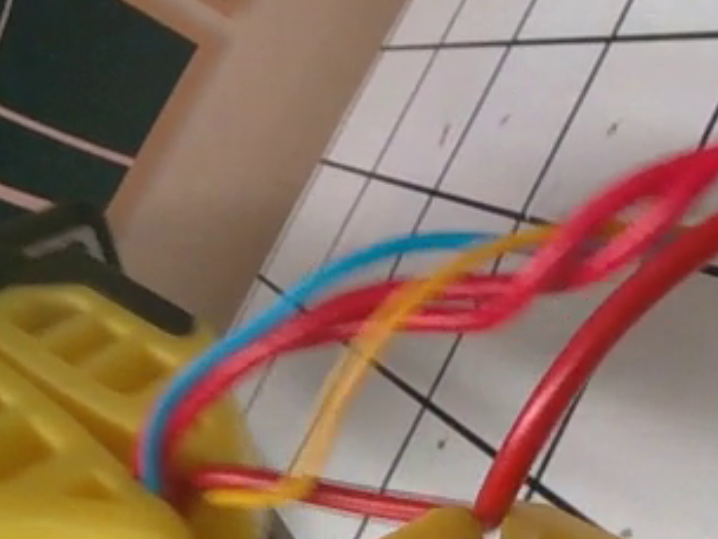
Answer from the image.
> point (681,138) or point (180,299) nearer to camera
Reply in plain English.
Closer: point (681,138)
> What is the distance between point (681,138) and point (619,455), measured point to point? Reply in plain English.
That's roughly 0.134 m.
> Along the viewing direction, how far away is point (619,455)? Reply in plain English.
Approximately 0.325 m.
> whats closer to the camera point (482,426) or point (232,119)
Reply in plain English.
Going with point (482,426).
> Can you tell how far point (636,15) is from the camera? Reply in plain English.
0.437 m from the camera.
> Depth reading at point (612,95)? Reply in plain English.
About 0.425 m from the camera.
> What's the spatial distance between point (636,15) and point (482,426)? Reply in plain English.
That's roughly 0.211 m.
